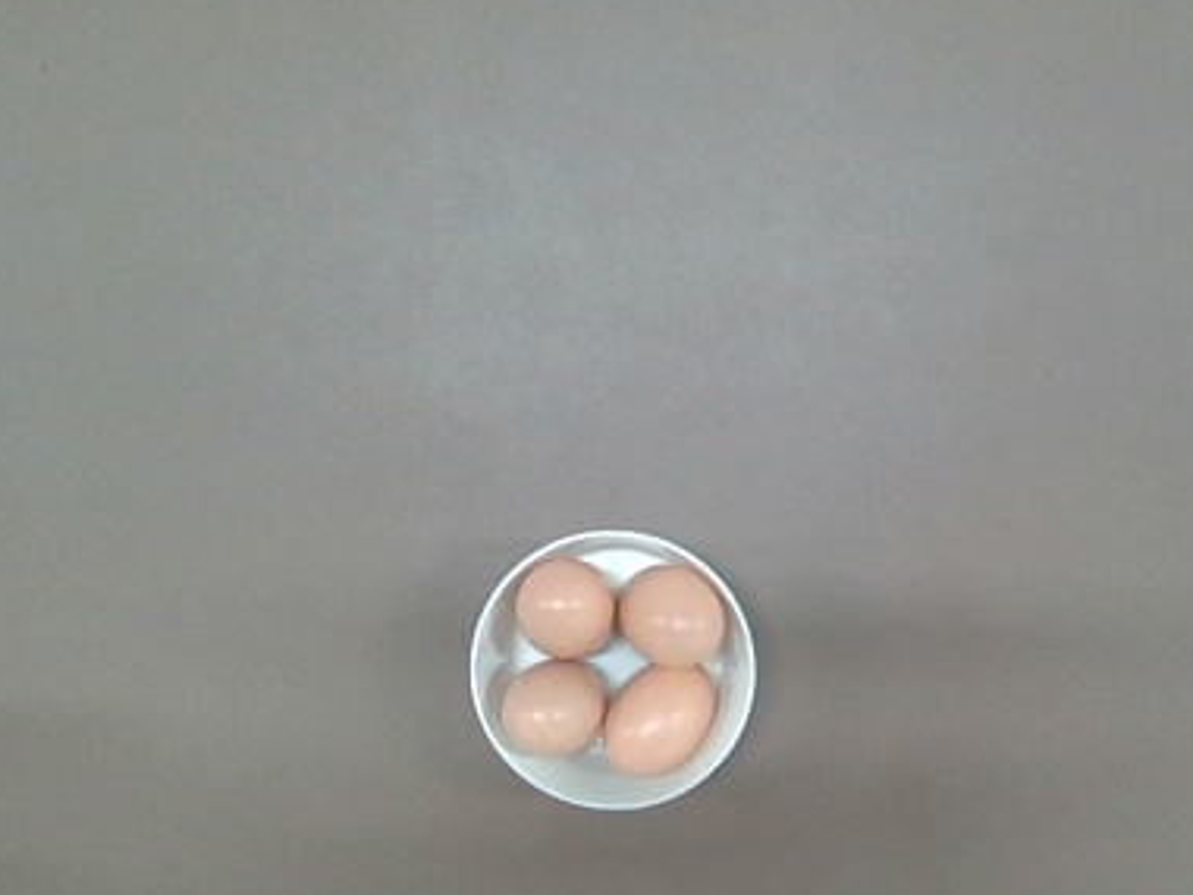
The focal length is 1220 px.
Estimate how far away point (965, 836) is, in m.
0.564
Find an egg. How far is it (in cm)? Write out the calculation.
Position in the image: (673, 617)
Edges: (620, 617), (723, 617)
Span in the image = 723 - 620 = 103 px
True span ≈ 4.3 cm
Depth = focal length × true span / span in the image = 1220 × 4.3 / 103 = 50.9 cm
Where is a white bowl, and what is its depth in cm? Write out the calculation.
Position in the image: (582, 777)
Edges: (472, 670), (755, 670)
Span in the image = 755 - 472 = 283 px
True span ≈ 12.0 cm
Depth = focal length × true span / span in the image = 1220 × 12.0 / 283 = 51.7 cm
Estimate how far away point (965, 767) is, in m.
0.559
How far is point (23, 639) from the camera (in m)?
0.552
